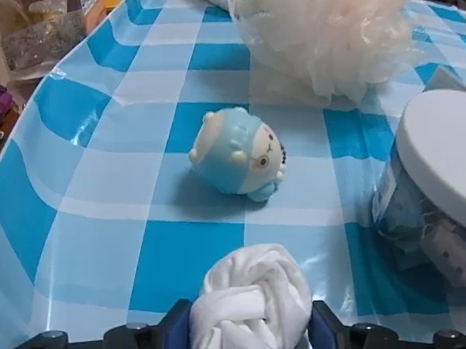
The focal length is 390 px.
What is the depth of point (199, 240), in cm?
20.5
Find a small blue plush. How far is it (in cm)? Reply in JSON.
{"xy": [237, 153], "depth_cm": 19.3}
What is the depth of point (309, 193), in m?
0.229
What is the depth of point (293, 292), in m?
0.142
